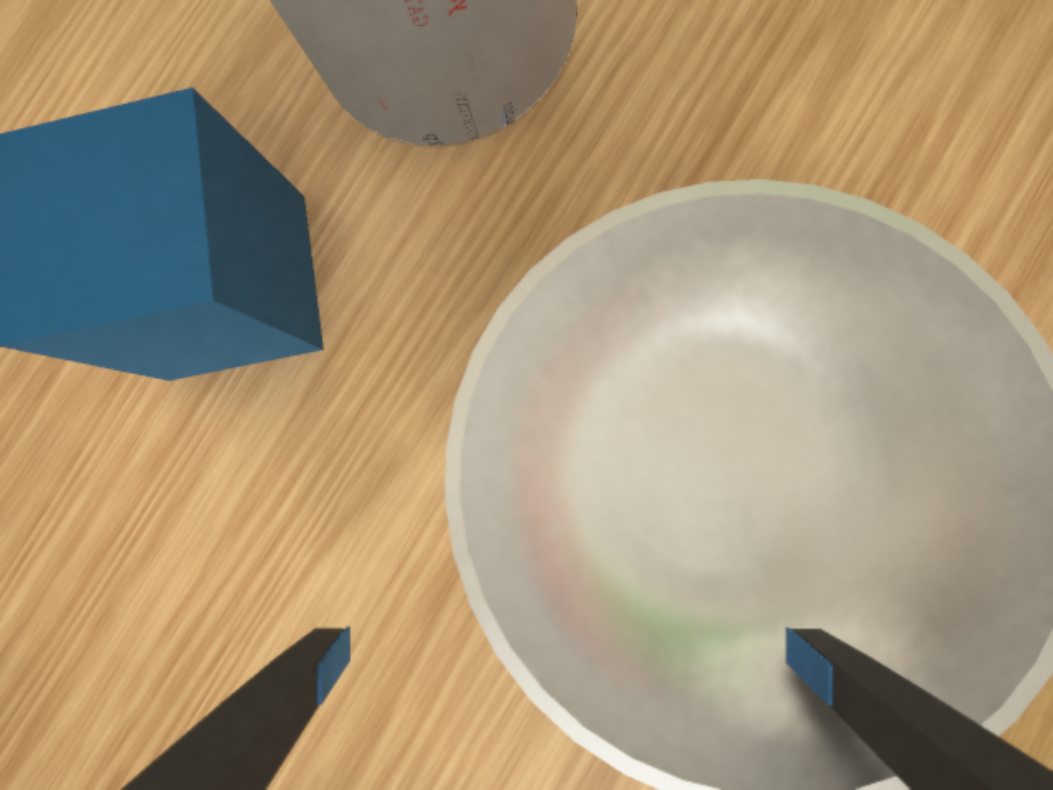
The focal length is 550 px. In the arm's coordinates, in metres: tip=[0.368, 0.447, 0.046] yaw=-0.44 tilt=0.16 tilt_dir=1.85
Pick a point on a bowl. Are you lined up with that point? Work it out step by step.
Bowl: pixel (754, 481)
Spot straight below the gripper: (568, 638)
Error right in the image: about 0.044 m
Error up in the image: about 0.034 m
Image right, in the arm's axes = (cos(yaw), sin(yaw)) = (cos(-0.44), sin(-0.44)) = (0.905, -0.426)
Image up, in the arm's axes = (-sin(yaw), cos(yaw)) = (0.426, 0.905)
Move = error right * image right + error up * image up = 0.044 * (0.905, -0.426) + 0.034 * (0.426, 0.905) = (0.054, 0.012) m
Target = tip + move = (0.368, 0.447) + (0.054, 0.012) = (0.422, 0.459) m
Distance to move = sqrt(0.054^2 + 0.012^2) = 0.055 m
Lined up (within 0.02 m)? 0.055 >= 0.02, so no
